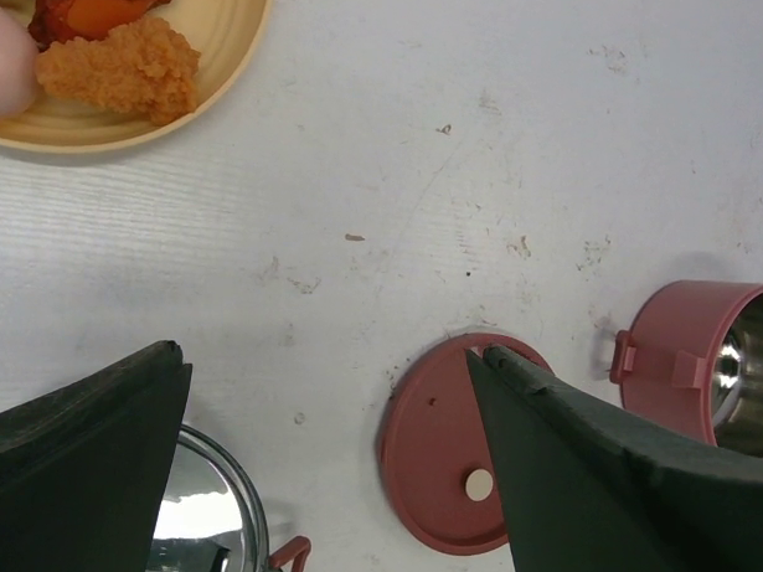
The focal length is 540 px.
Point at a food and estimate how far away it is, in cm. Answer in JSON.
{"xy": [127, 72], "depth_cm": 22.4}
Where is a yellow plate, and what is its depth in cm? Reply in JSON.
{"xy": [218, 16], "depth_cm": 27.1}
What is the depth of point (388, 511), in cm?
33.9
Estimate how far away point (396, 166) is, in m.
0.325
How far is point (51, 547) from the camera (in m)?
0.083
